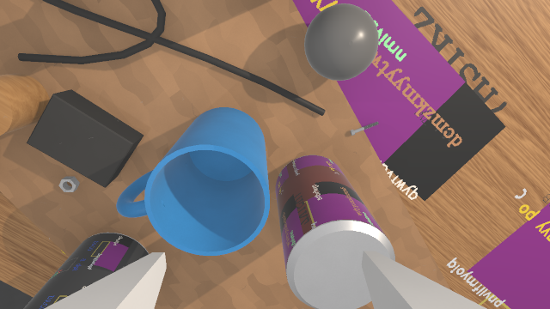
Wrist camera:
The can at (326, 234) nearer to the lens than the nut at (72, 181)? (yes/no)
Yes.
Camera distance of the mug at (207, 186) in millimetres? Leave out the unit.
271
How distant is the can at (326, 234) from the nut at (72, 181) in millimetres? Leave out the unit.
232
